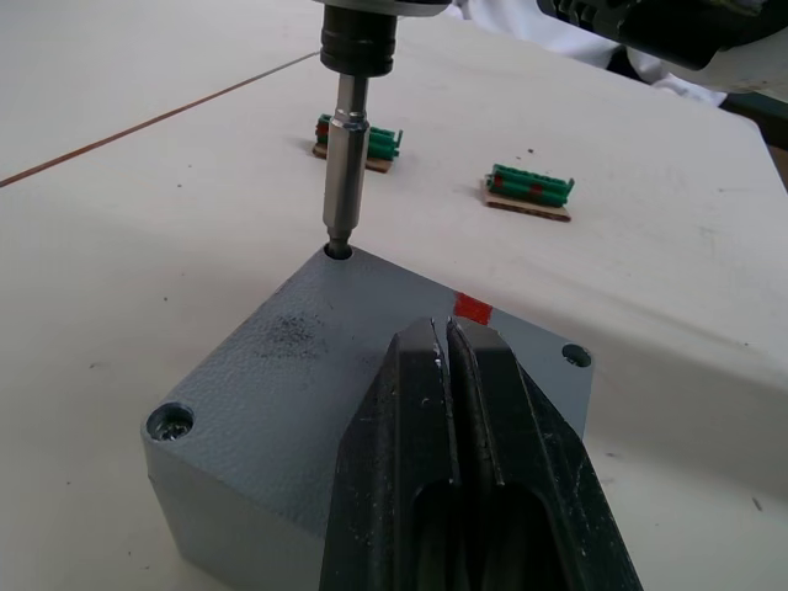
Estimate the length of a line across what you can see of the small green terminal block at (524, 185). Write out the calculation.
True span ≈ 4.9 cm
Edges: (485, 177), (567, 194)
Apparent span = √((567 − 485)² + (194 − 177)²) = 84 px
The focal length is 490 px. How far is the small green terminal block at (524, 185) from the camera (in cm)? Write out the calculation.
Distance from the camera = focal length × true span ÷ apparent span = 490 × 4.9 ÷ 84 = 28.6 cm
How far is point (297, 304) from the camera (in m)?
0.116
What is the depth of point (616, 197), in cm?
31.9
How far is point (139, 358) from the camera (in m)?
0.153
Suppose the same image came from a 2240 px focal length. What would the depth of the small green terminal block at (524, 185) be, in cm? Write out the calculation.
Distance from the camera = focal length × true span ÷ apparent span = 2240 × 4.9 ÷ 84 = 130.7 cm
